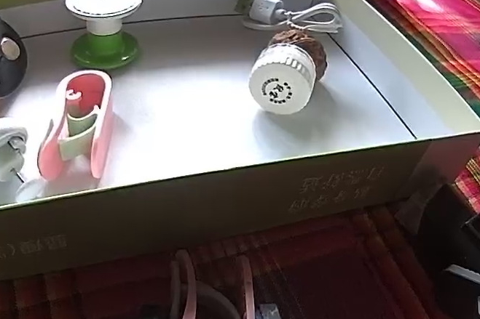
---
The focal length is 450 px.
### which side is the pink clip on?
Left.

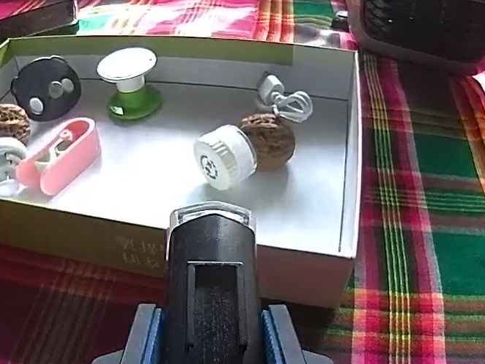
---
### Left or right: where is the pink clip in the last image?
Left.

